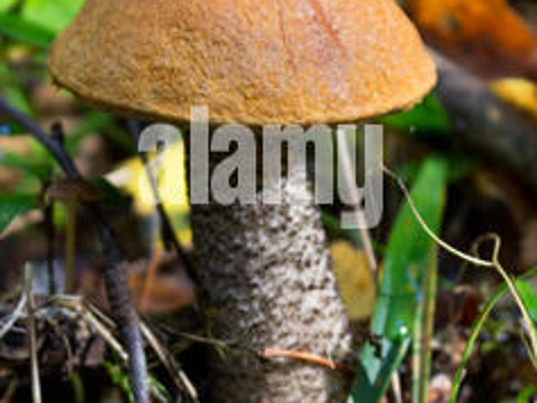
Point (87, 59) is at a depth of 29.3 cm.
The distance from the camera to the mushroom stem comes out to 33.2 cm.
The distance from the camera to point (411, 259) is 35.3 cm.
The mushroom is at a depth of 28.2 cm.
